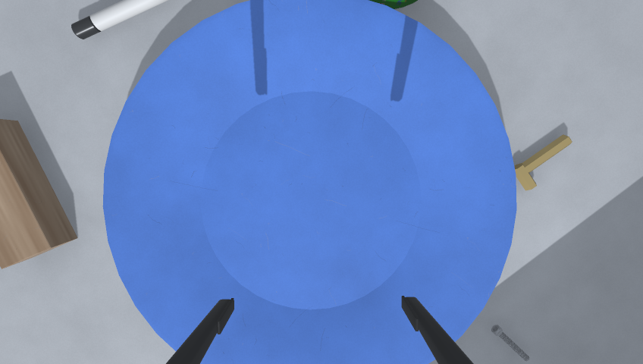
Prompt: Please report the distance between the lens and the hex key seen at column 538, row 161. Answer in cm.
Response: The hex key seen at column 538, row 161 sits about 20.6cm away.

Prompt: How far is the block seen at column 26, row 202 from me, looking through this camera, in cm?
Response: 19.2cm from the camera.

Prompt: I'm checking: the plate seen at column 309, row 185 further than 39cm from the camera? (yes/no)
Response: No

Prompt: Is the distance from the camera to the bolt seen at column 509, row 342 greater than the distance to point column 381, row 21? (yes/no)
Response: Yes

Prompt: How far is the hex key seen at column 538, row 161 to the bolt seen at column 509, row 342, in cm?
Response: 12.1cm

